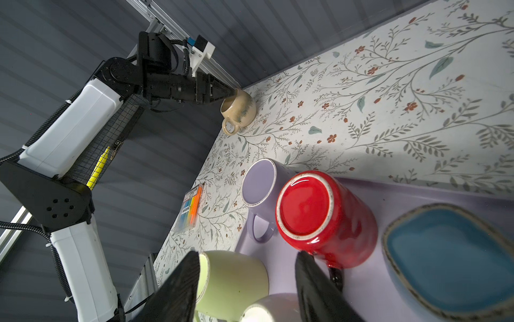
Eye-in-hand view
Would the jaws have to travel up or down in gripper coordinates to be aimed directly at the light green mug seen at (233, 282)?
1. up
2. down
2. down
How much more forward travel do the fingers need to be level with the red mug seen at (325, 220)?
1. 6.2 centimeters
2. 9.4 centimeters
1. 6.2 centimeters
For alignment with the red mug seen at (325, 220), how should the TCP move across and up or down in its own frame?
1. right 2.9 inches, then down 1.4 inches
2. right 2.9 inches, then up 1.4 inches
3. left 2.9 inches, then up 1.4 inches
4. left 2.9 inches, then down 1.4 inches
1. right 2.9 inches, then down 1.4 inches
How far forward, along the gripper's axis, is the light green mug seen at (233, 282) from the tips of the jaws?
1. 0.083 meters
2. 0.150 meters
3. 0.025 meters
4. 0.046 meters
1. 0.083 meters
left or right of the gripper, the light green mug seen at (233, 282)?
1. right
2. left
2. left
